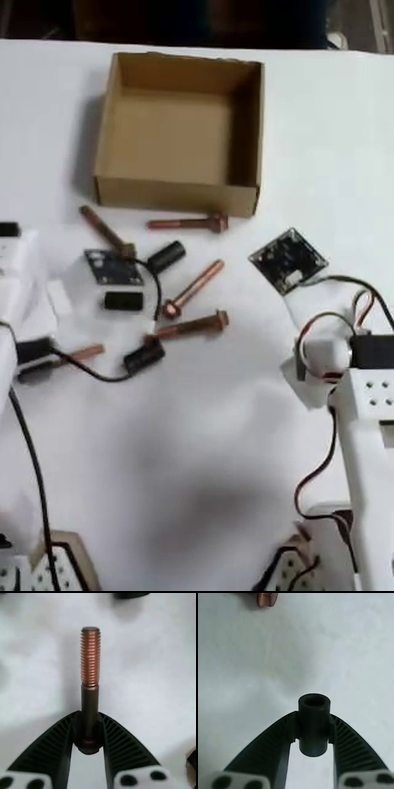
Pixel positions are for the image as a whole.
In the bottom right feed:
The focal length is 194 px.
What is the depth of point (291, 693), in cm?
15.6
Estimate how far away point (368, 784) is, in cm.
7.1
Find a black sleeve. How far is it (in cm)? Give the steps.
Location: (314, 733)
Edges: (315, 756), (316, 693)
Apparent span = sqrt((316 - 315)^2 + (756 - 693)^2) = 63 px
Actual span ≈ 4.1 cm
Distance from the camera = focal length * actual span / apparent span = 194 * 4.1 / 63 = 12.6 cm
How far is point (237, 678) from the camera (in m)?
0.148
